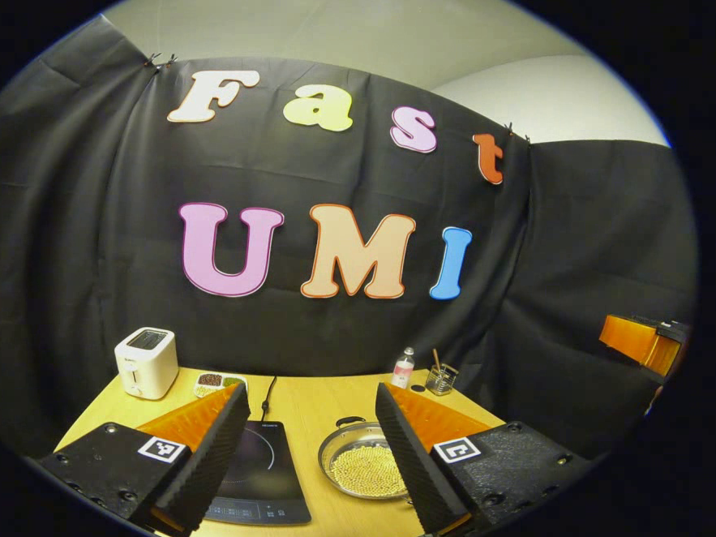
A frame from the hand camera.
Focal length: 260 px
Q: Find the depth of the toaster. Measure in inches. Roughly is fine.
A: about 16 inches
Q: Looking at this photo, would you say the bottle is nearer to the camera than point x=165, y=372?
A: no
